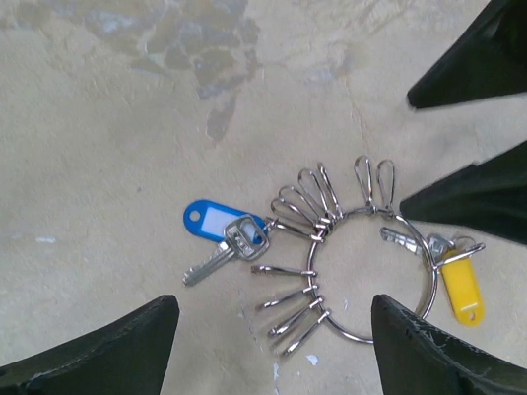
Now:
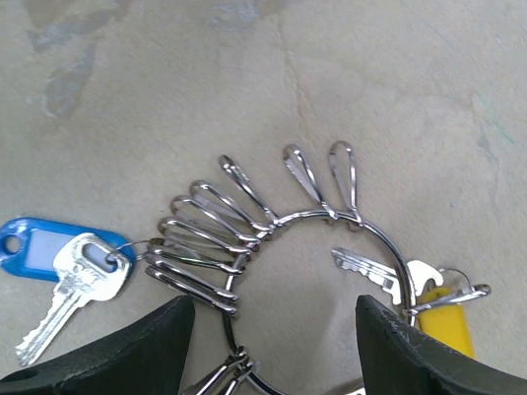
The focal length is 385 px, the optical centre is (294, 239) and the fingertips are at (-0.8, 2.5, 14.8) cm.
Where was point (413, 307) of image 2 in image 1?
[434, 265]
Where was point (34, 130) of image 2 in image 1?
[201, 147]
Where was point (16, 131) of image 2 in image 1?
[190, 147]
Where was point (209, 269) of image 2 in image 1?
[301, 239]
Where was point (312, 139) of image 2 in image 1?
[372, 154]
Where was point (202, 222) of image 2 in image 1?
[300, 206]
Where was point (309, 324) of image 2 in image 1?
[366, 281]
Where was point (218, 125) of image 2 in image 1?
[312, 145]
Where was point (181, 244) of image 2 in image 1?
[288, 221]
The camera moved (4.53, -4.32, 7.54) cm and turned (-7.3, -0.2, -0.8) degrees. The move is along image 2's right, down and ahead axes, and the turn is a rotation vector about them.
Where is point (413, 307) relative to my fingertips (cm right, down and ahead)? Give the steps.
In image 1: (434, 265)
Lens distortion: small
Corrected for the turn = (434, 265) rotated by (7.3, 0.2, 0.8) degrees = (435, 218)
Disparity in y = 218 - 307 = -89 px
Pixels from centre = 218 - 239 = -21 px
Depth = (focal length * move down - pixels from centre * move ahead) / disparity = (385 * (-4.32) - (-21) * 7.54) / (-89) = (-1663.2 - (-158.34)) / (-89) = -1504.86 / (-89) = 16.9 cm
Right of the camera = (x - centre x) * depth / focal length = (413 - 294) * 16.9 / 385 = 5.2 cm
Down from the camera = (y - centre y) * depth / focal length = (307 - 239) * 16.9 / 385 = 3.0 cm
Offset = (right, down, depth) - fingertips = (5.2, 3.0, 16.9) - (-0.8, 2.5, 14.8) = (6.0, 0.5, 2.1) cm
Would closing now pinch that exact spot? no
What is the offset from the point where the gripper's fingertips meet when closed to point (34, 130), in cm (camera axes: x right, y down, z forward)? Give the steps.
In image 1: (201, 147)
Lens distortion: small
Corrected for the turn = (201, 147) rotated by (7.3, 0.2, 0.8) degrees = (200, 92)
Disparity in x = 200 - 34 = 166 px
Pixels from centre = 200 - 294 = -94 px
Depth = (focal length * move right - pixels from centre * move ahead) / disparity = (385 * 4.53 - (-94) * 7.54) / 166 = (1744.05 - (-708.76)) / 166 = 2452.81 / 166 = 14.8 cm
Right of the camera ≈ -10.1 cm
Down from the camera ≈ -4.3 cm
Offset = (right, down, depth) - fingertips = (-10.1, -4.3, 14.8) - (-0.8, 2.5, 14.8) = (-9.3, -6.8, 0.0) cm
Would closing now pinch that exact spot? no
